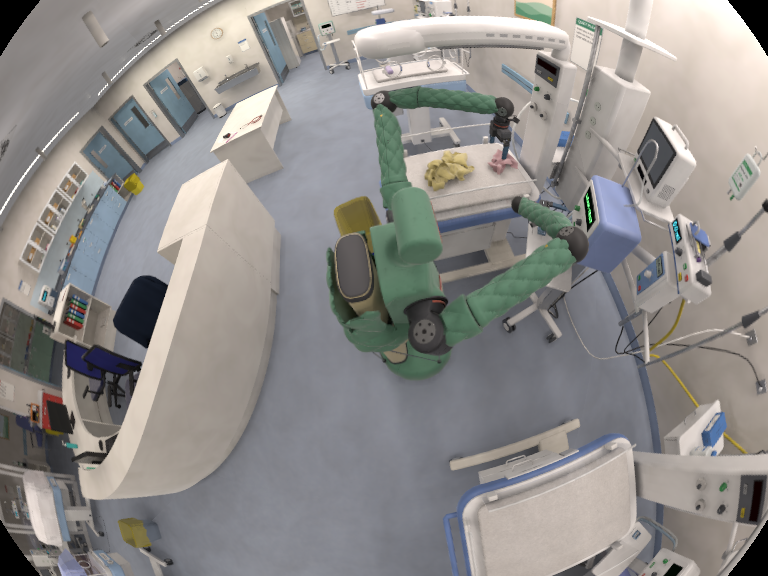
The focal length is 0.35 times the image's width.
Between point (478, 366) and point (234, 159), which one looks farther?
point (234, 159)

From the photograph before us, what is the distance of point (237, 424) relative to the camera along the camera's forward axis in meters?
1.736

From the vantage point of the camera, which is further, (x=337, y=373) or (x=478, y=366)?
(x=337, y=373)

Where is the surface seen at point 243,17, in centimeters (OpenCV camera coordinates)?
(-310.7, -598.1, 319.7)

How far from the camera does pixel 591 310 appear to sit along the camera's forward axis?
71.68 inches

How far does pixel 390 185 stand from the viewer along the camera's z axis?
0.998 metres

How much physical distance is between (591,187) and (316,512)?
2.698 meters

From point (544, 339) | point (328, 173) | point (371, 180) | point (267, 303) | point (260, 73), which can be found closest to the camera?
point (544, 339)

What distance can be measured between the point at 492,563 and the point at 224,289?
6.970 feet

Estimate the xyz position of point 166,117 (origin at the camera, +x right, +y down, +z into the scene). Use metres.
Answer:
(-5.980, -4.688, 4.640)

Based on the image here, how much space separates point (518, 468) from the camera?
112.8 cm

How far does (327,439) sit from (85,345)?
3944 mm

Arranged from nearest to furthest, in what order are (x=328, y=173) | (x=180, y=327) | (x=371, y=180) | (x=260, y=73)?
(x=180, y=327), (x=371, y=180), (x=328, y=173), (x=260, y=73)

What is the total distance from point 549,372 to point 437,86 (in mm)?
2693

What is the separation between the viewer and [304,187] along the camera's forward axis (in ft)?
9.891

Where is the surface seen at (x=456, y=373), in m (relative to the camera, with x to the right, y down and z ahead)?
(0.531, 0.626, 1.863)

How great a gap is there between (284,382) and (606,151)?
9.170ft

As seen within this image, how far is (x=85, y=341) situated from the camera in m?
2.385

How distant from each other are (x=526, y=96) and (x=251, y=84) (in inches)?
249.64

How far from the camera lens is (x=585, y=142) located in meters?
1.093

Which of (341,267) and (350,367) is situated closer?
(341,267)

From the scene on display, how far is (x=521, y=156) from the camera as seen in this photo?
1486 millimetres

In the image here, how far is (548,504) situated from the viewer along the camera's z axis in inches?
27.76
